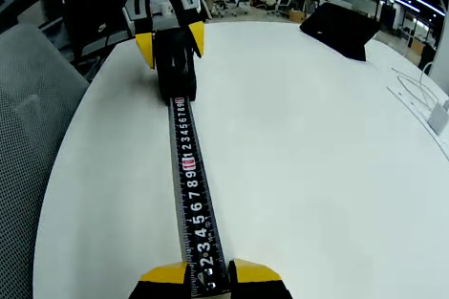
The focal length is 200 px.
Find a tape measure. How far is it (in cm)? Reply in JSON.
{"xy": [202, 250], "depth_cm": 12.5}
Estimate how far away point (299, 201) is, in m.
0.149
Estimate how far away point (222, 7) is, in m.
3.458
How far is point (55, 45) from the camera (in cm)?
92.7
